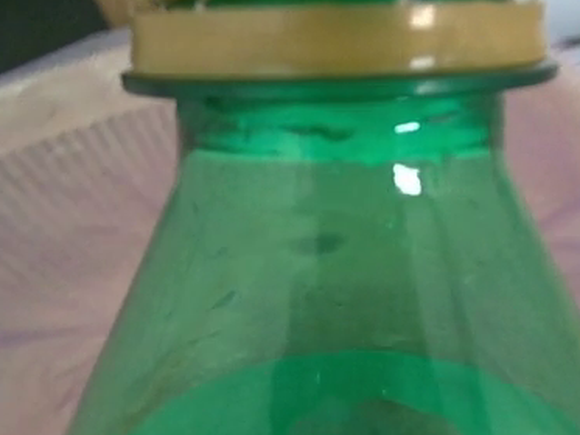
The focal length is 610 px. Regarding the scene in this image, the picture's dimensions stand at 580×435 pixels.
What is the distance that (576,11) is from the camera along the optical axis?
0.580 metres

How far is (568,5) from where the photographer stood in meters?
0.573

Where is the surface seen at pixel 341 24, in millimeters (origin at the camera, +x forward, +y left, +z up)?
(57, -5, 18)

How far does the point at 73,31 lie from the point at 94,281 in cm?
157.6

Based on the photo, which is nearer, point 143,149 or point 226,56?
point 226,56

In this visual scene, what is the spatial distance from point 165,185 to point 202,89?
7.10 inches

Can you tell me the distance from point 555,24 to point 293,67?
0.619 metres

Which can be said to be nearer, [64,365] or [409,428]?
[409,428]

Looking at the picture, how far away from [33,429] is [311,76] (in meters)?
0.254

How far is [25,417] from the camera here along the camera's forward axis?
259 millimetres

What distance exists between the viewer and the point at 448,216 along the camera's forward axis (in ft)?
0.194

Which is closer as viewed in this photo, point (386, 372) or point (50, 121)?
point (386, 372)

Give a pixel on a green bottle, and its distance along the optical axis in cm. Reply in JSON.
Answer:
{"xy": [352, 400], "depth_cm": 5.1}

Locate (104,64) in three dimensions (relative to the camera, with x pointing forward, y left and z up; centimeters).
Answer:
(19.3, 5.6, 4.6)

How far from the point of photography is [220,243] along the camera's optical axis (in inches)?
2.42

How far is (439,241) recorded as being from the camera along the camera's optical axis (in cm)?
5.8

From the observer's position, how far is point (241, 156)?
0.062 m

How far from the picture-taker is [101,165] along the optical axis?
0.724 feet
